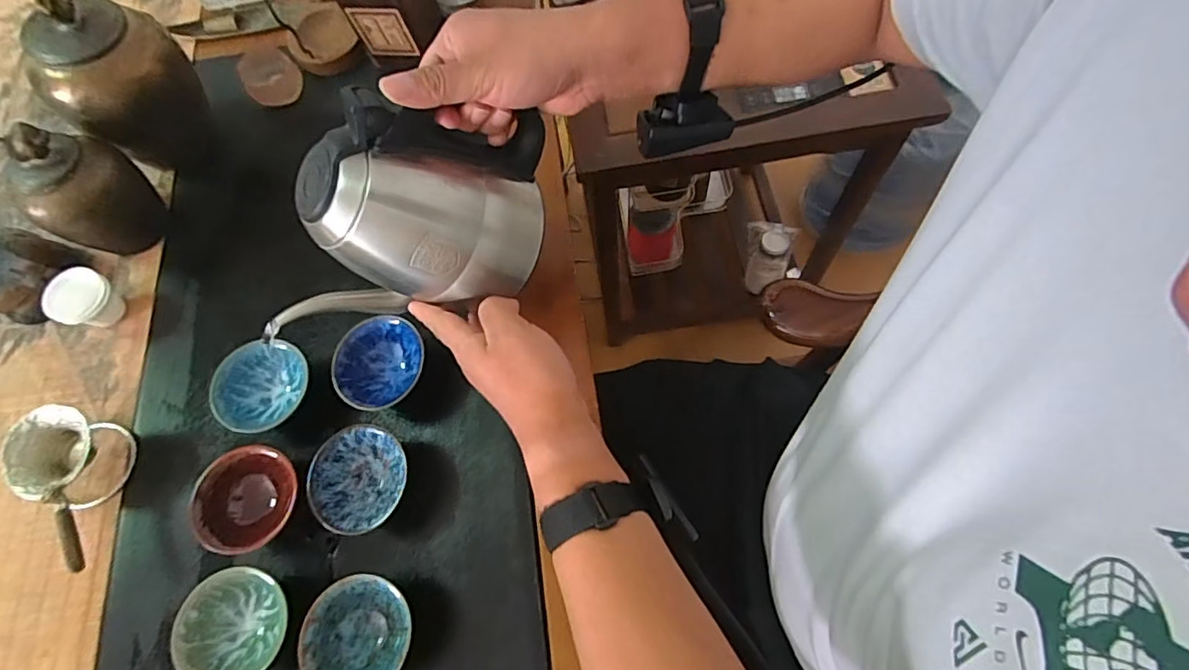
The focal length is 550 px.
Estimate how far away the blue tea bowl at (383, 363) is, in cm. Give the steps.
Edges: (378, 315), (378, 411)
Actual span ≈ 8.9 cm
Span in the image = 411 − 315 = 96 px
Depth = focal length × actual span / span in the image = 550 × 8.9 / 96 = 51.0 cm
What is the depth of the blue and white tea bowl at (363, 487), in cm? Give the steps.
Edges: (356, 424), (356, 536)
Actual span ≈ 9.6 cm
Span in the image = 536 − 424 = 112 px
Depth = focal length × actual span / span in the image = 550 × 9.6 / 112 = 47.1 cm
